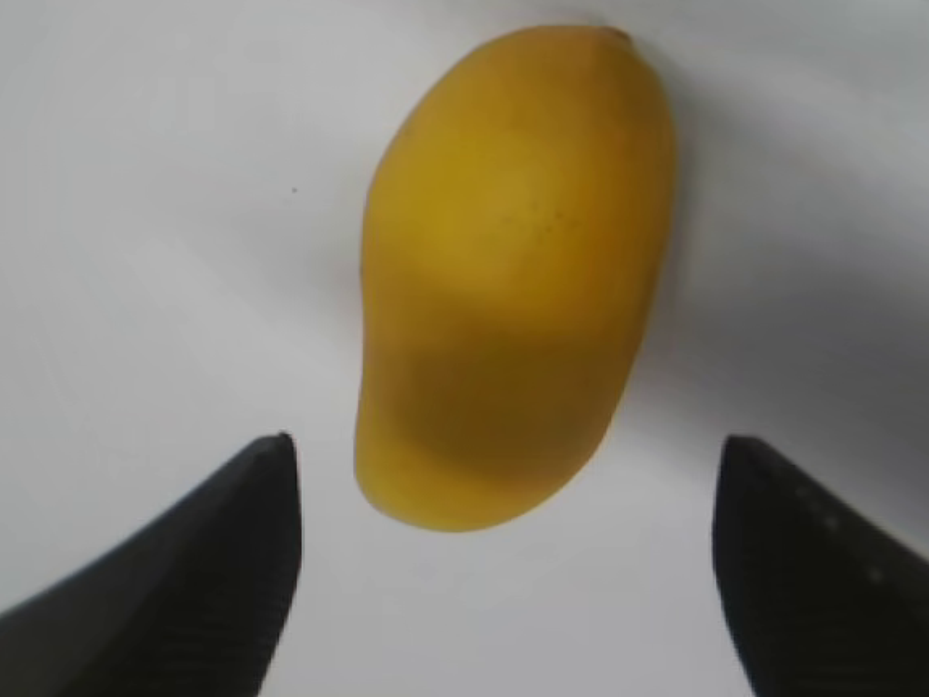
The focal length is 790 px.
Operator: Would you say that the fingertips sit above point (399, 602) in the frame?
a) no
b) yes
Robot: b
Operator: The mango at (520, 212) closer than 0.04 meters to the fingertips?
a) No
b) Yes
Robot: a
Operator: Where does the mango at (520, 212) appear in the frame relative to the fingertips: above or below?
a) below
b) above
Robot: b
